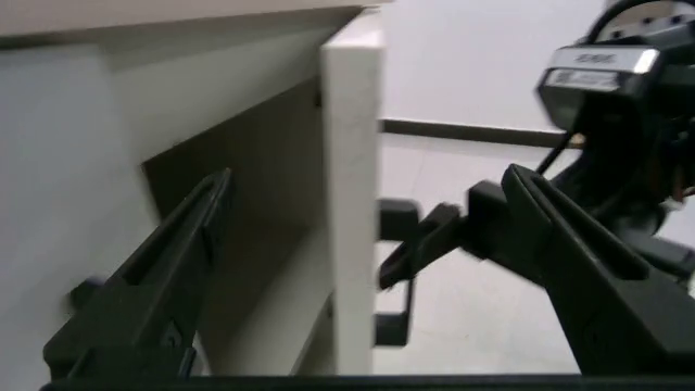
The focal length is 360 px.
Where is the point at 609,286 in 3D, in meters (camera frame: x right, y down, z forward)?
(0.059, 0.020, 0.077)

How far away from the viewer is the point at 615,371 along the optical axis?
7.6cm

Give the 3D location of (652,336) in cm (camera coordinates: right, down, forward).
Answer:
(5.9, 2.7, 6.6)

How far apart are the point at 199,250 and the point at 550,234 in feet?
0.32

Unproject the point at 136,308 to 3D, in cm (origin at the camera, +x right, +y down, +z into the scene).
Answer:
(-4.2, 2.3, 7.1)

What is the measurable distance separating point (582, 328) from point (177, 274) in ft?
0.33

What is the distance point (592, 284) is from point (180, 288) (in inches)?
3.84

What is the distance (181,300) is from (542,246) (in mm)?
100

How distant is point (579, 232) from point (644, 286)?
20 millimetres

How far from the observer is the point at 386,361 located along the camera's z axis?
70.2 cm

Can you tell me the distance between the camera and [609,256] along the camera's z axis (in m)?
0.09

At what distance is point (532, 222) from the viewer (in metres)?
0.11

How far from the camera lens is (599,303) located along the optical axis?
8.0cm

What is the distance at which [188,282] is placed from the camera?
88 mm

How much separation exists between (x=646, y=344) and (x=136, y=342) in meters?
0.10

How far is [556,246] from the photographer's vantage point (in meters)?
0.10

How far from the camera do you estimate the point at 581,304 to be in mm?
87

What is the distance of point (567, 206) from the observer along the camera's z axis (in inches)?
3.93
